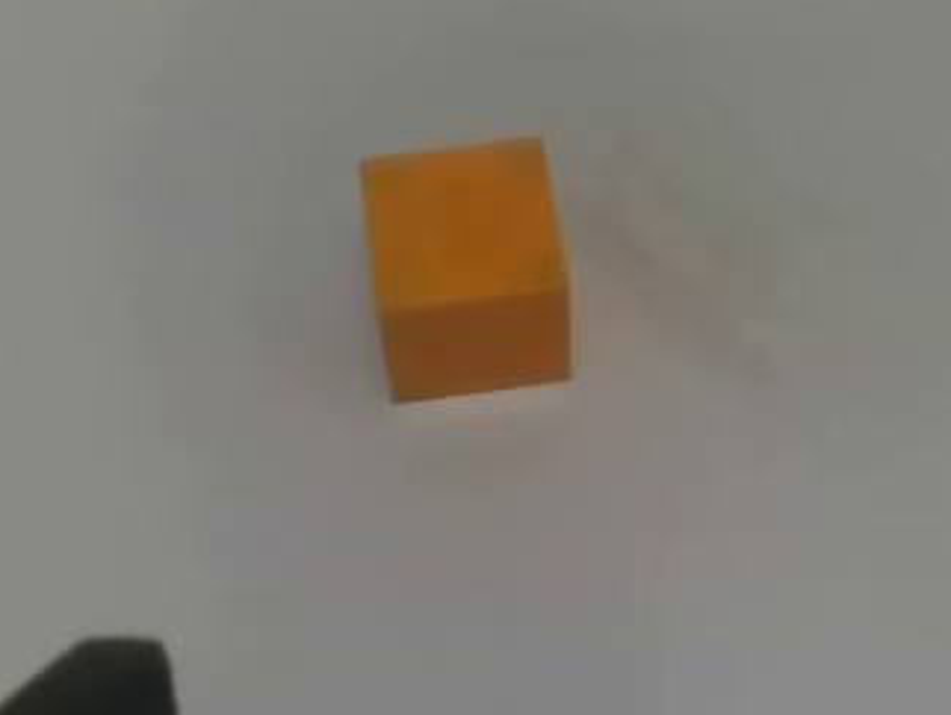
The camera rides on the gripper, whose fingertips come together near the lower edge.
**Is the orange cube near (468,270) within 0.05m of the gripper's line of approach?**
nope

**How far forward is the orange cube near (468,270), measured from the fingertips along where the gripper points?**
Still 0.23m.

